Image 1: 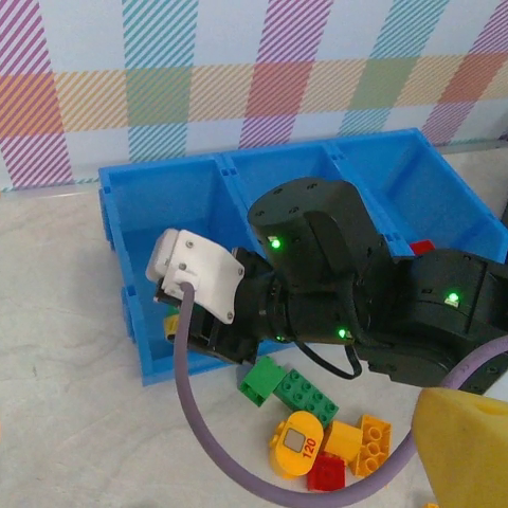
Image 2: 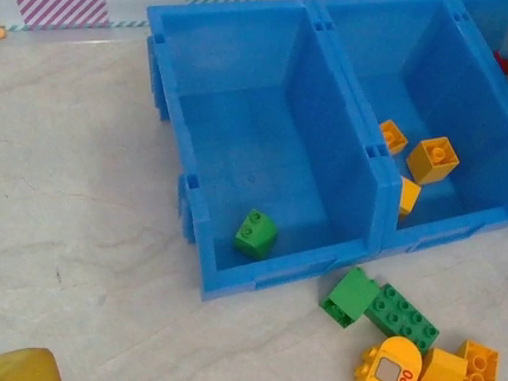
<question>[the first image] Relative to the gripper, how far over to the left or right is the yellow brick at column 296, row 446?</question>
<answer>0.094 metres to the right</answer>
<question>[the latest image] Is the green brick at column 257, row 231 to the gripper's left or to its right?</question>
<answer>left</answer>
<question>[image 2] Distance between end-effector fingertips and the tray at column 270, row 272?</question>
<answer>0.278 metres</answer>
